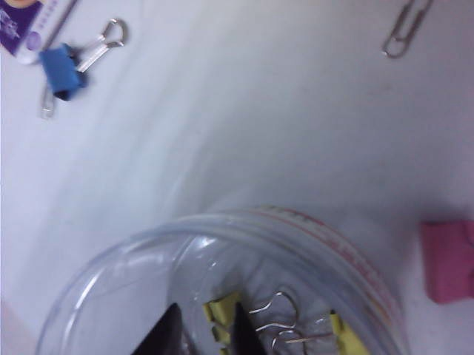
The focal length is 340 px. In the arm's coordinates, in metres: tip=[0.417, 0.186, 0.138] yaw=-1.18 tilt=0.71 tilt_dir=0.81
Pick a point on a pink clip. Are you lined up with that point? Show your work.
Pink clip: at (446, 242)
Where the gripper would land, going straight down: (255, 278)
Gap right in the picture: about 0.066 m
Gap up in the picture: about 0.019 m
Picture right, in the arm's axes = (cos(yaw), sin(yaw)) = (cos(-1.18), sin(-1.18)) = (0.381, -0.925)
Picture up, in the arm's axes = (-sin(yaw), cos(yaw)) = (0.925, 0.381)
Move = gap right * picture right + gap up * picture up = 0.066 * (0.381, -0.925) + 0.019 * (0.925, 0.381) = (0.043, -0.054) m
New position = tip + move = (0.417, 0.186) + (0.043, -0.054) = (0.460, 0.132) m
Length of the move = sqrt(0.043^2 + (-0.054)^2) = 0.069 m
Lined up (within 0.02 m)? 0.069 >= 0.02, so no
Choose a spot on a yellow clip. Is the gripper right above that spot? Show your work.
Yellow clip: at (349, 344)
Where the gripper would land, going straight down: (255, 278)
Gap right in the picture: about 0.036 m
Gap up in the picture: about -0.020 m
Picture right, in the arm's axes = (cos(yaw), sin(yaw)) = (cos(-1.18), sin(-1.18)) = (0.381, -0.925)
Picture up, in the arm's axes = (-sin(yaw), cos(yaw)) = (0.925, 0.381)
Move = gap right * picture right + gap up * picture up = 0.036 * (0.381, -0.925) + (-0.020) * (0.925, 0.381) = (-0.005, -0.041) m
New position = tip + move = (0.417, 0.186) + (-0.005, -0.041) = (0.412, 0.145) m
Length of the move = sqrt((-0.005)^2 + (-0.041)^2) = 0.041 m
Lined up (within 0.02 m)? 0.041 >= 0.02, so no
